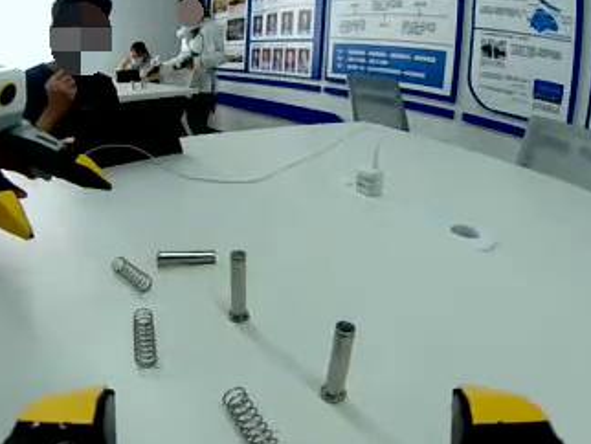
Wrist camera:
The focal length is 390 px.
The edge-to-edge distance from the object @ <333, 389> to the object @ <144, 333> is 4.4 inches.
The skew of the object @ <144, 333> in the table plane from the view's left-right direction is 69°.
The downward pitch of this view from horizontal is 23°.
